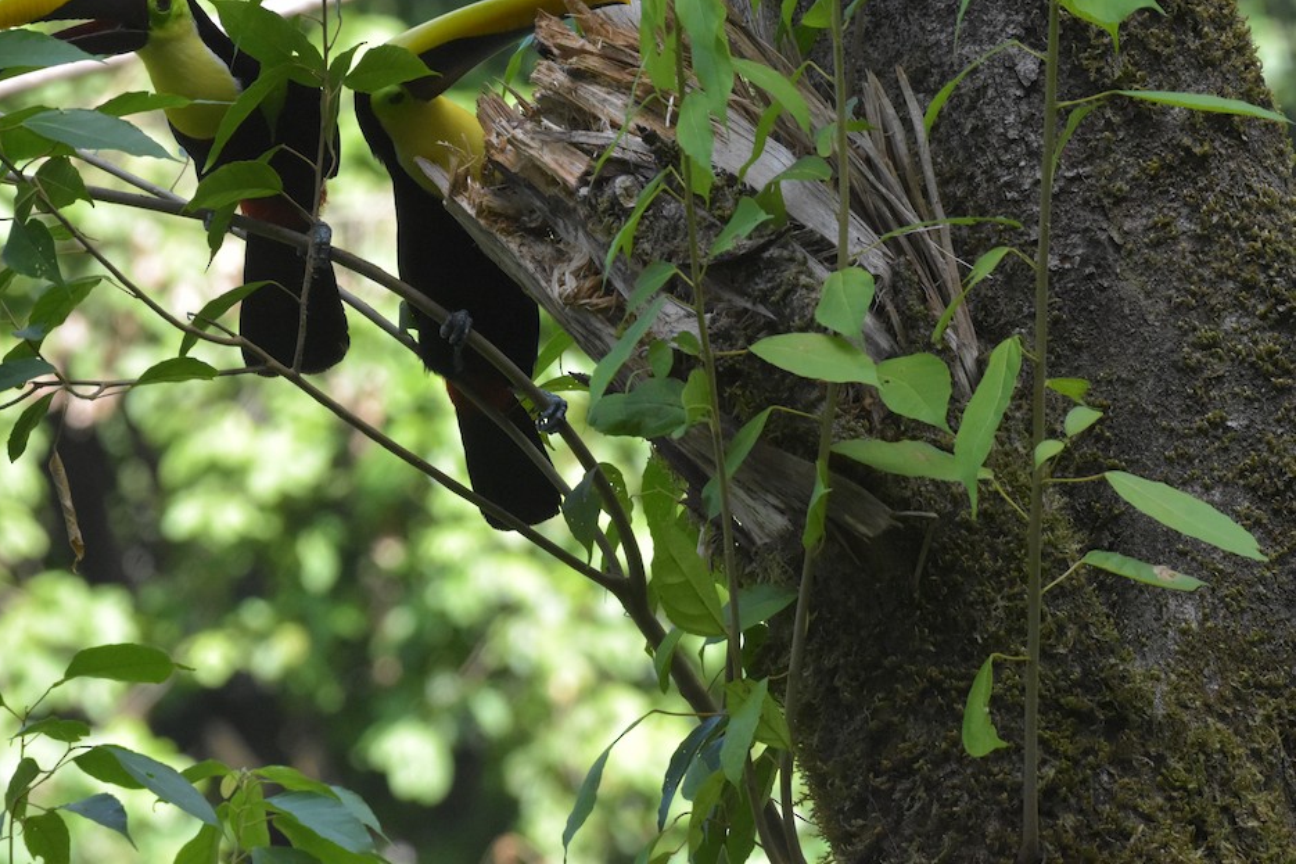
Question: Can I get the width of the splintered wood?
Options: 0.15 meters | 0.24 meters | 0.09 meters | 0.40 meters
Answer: 0.24 meters

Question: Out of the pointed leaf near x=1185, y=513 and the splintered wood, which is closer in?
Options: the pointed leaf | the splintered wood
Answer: the pointed leaf

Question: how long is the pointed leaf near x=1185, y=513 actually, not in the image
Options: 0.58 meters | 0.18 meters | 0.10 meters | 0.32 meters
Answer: 0.10 meters

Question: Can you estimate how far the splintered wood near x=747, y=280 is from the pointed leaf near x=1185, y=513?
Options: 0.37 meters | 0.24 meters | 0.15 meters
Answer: 0.37 meters

